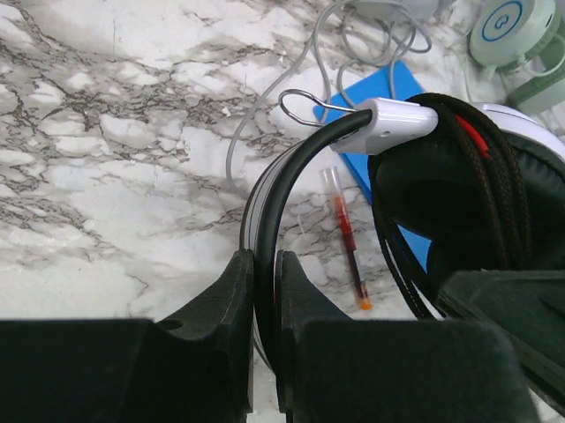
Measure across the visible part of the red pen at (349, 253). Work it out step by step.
Actual size ~ 14.2 cm
Edges: (328, 167), (364, 309)
Size in pixels = sqrt((364 - 328)**2 + (309 - 167)**2) = 146 px
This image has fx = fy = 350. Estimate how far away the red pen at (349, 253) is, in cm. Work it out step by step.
Depth = focal length * actual size / size in pixels = 350 * 14.2 / 146 = 34.0 cm
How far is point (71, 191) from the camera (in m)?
0.240
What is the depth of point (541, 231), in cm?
16.2
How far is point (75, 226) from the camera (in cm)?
23.7
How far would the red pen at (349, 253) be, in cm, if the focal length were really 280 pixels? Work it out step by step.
Depth = focal length * actual size / size in pixels = 280 * 14.2 / 146 = 27.2 cm
